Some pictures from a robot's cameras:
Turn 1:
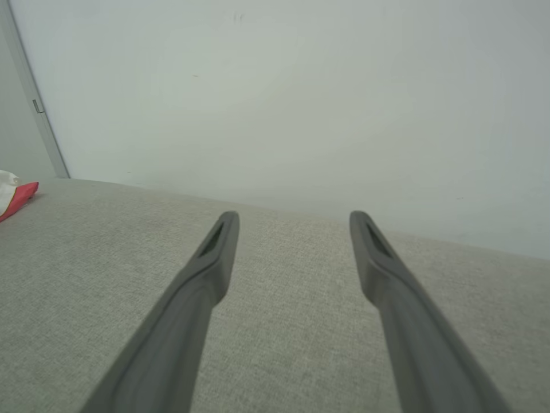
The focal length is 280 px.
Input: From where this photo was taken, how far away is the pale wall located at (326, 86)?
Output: 45.1 cm.
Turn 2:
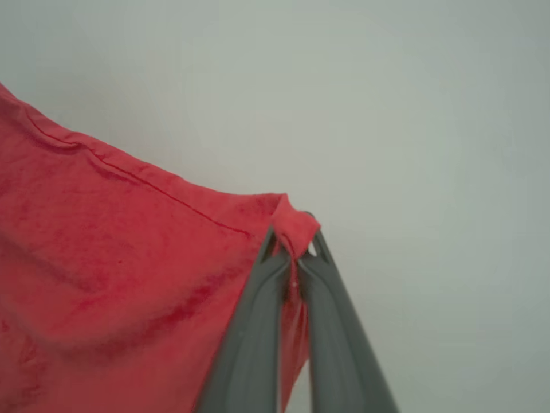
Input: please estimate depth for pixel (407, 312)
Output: 29.9 cm.
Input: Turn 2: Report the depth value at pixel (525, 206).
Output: 25.6 cm.
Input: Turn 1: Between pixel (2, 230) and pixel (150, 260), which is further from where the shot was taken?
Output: Pixel (2, 230).
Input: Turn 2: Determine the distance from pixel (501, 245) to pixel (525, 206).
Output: 4.8 cm.
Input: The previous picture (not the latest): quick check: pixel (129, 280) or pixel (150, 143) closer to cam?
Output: Pixel (129, 280).
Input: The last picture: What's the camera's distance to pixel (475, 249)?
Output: 26.0 cm.
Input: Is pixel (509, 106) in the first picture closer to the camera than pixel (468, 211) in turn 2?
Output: No.
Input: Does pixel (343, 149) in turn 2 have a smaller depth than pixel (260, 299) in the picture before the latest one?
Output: No.
